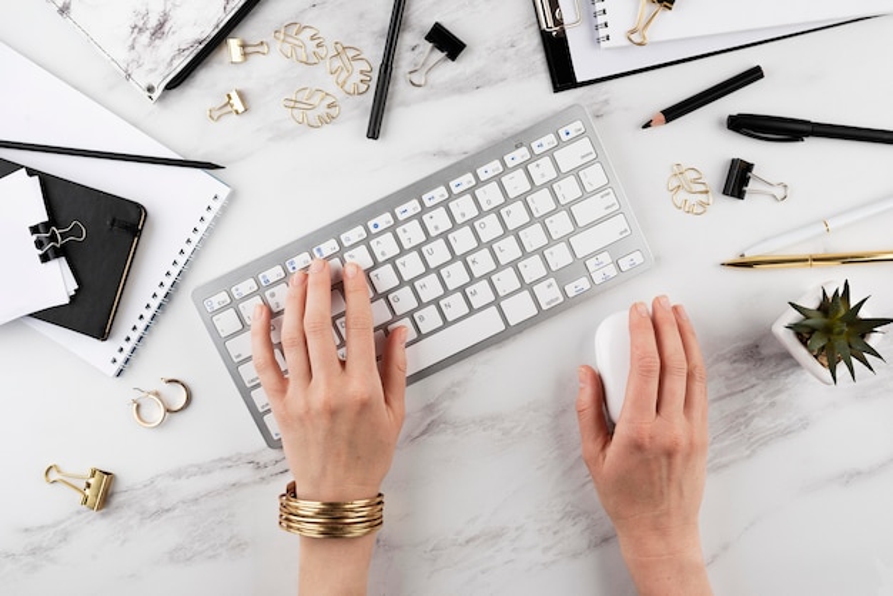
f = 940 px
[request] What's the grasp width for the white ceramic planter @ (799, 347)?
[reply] Something like 63 mm.
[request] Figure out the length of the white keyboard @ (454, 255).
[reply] Around 279 mm long.
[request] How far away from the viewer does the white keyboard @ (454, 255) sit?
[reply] About 603 mm.
